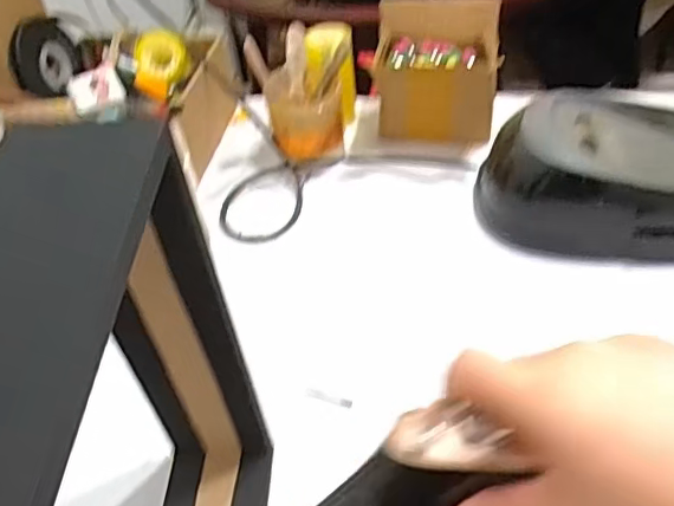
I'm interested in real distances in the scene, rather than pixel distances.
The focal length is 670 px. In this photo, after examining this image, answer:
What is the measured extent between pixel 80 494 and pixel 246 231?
29.6cm

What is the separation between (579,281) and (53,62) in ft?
1.95

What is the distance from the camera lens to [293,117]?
0.70 metres

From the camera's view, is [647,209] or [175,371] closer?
[175,371]

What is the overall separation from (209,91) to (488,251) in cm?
35.4

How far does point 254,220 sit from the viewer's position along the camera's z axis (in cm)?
69.0

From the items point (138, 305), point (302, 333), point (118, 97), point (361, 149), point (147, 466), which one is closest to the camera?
point (138, 305)

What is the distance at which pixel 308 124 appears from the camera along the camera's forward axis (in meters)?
0.70

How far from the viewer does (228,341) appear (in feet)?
1.34

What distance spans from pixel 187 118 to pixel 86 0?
0.39 m

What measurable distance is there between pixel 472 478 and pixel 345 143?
527 mm

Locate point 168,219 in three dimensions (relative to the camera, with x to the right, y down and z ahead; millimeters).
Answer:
(-82, -16, 326)

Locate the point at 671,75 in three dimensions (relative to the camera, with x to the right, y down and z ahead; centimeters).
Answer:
(89.4, -47.6, 179.7)

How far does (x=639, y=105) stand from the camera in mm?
665

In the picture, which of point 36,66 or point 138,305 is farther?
point 36,66

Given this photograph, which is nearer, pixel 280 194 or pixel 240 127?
pixel 280 194

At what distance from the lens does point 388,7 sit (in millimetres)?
729

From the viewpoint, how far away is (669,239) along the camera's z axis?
0.59m

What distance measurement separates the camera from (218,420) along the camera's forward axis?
1.527 feet

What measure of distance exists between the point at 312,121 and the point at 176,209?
1.317 feet

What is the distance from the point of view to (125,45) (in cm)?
76.5

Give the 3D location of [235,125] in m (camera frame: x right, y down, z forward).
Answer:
(-0.123, -0.155, 0.817)

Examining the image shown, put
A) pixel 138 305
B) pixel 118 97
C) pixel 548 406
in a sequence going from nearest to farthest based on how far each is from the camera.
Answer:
pixel 548 406, pixel 138 305, pixel 118 97
